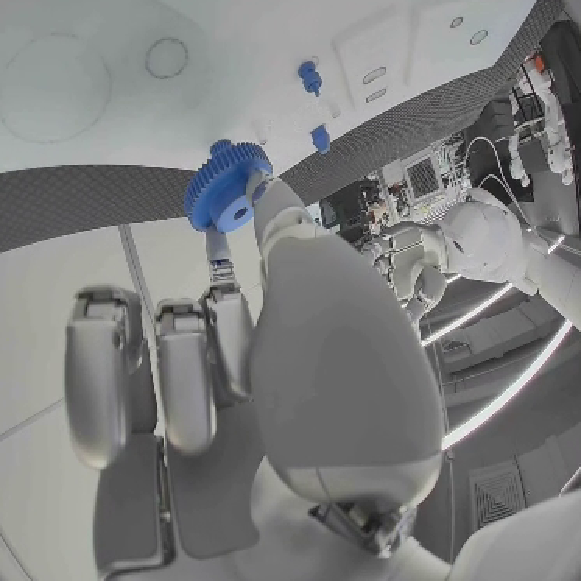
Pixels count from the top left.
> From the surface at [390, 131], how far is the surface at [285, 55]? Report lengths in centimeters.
29.8 centimeters
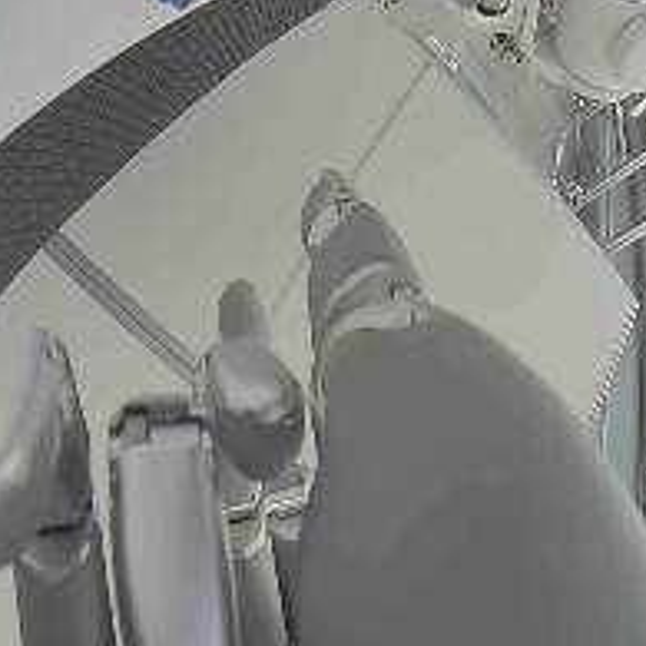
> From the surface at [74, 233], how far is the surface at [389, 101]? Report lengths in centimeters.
79.4 centimeters
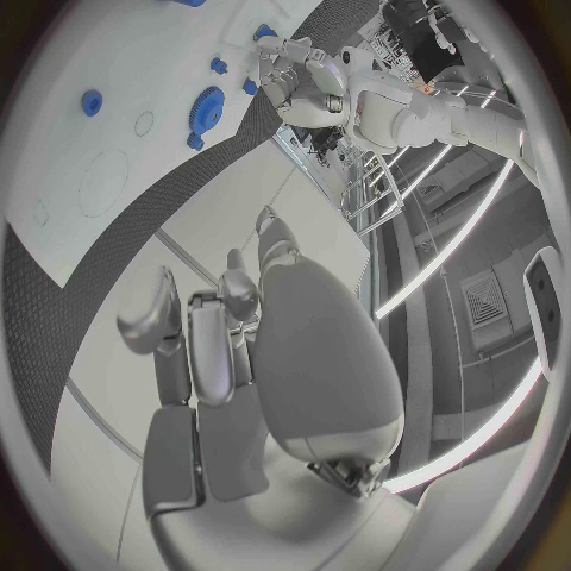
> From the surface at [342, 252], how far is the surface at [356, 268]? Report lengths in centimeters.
21.8 centimeters
